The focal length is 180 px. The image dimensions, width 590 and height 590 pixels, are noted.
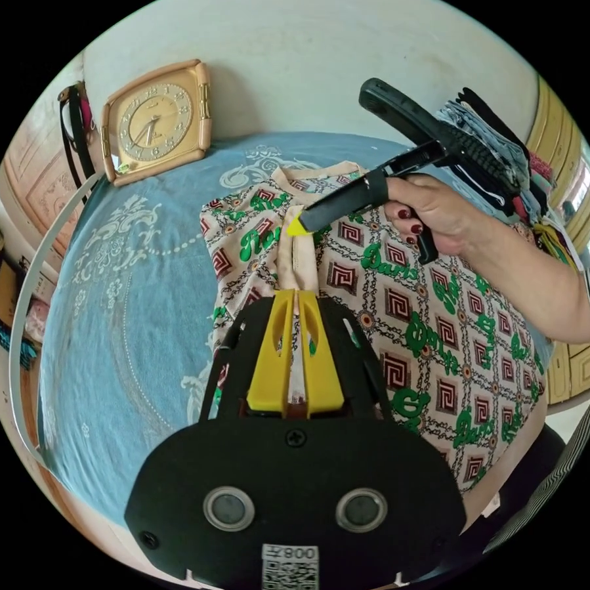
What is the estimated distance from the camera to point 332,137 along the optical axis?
481 mm

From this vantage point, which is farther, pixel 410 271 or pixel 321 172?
pixel 321 172

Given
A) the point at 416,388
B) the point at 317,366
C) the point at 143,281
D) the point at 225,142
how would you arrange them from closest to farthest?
1. the point at 317,366
2. the point at 416,388
3. the point at 143,281
4. the point at 225,142

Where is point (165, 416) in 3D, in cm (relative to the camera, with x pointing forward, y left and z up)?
(14.5, 14.3, -13.3)

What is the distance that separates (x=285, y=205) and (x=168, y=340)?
0.27 metres

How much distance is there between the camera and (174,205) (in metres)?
0.30

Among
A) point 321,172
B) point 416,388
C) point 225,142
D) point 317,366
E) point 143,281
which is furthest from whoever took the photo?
point 225,142

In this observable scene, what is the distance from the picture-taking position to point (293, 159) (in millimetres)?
388

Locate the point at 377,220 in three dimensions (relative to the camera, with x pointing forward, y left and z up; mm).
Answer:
(292, -145, 132)

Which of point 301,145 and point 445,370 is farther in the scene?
point 301,145

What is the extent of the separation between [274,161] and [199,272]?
0.34 m

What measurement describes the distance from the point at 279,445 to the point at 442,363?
0.24 m

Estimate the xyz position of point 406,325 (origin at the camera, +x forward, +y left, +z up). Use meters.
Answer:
(0.205, -0.141, -0.039)

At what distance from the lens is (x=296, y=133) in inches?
19.08

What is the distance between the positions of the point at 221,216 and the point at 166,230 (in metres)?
0.12

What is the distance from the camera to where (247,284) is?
21.1 centimetres

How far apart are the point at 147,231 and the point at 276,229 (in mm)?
256

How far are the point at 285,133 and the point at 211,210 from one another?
1.542ft

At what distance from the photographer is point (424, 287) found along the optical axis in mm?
234

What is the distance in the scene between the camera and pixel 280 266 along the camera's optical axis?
231 millimetres

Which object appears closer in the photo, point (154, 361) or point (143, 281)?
point (154, 361)

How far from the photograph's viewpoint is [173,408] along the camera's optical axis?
5.92 inches

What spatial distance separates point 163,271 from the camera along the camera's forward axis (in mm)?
232
